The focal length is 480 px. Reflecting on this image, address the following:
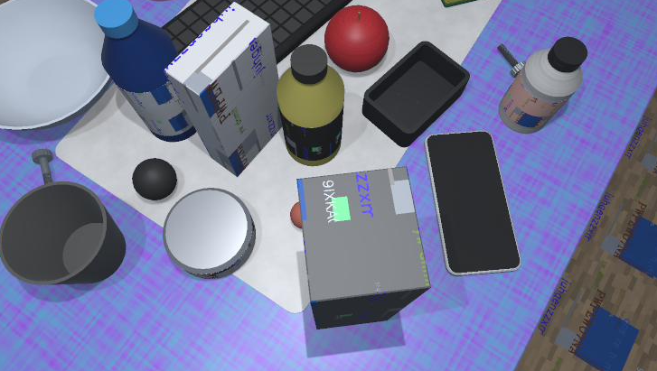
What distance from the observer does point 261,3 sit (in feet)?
1.867

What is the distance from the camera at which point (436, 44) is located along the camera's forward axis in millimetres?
570

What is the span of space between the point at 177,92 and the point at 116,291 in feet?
0.701

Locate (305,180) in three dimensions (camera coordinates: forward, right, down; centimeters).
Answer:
(28.7, -1.3, -0.3)

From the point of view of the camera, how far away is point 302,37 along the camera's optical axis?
0.558 meters

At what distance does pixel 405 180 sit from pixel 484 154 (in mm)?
257

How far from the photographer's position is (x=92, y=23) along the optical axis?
0.542 metres

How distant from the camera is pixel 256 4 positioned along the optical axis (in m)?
0.570

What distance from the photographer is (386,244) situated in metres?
0.274

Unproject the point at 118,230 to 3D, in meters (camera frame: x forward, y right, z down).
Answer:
(0.461, -0.202, 0.043)

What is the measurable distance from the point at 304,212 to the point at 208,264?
19.5 cm

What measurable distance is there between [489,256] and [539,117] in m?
0.153

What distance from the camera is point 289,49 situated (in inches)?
21.82

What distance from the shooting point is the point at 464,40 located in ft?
1.876

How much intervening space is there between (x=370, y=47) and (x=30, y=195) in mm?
352

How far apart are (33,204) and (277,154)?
0.234 m

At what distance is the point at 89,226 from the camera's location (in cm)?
48.7

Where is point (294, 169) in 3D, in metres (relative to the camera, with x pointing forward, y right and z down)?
(0.512, -0.037, -0.017)
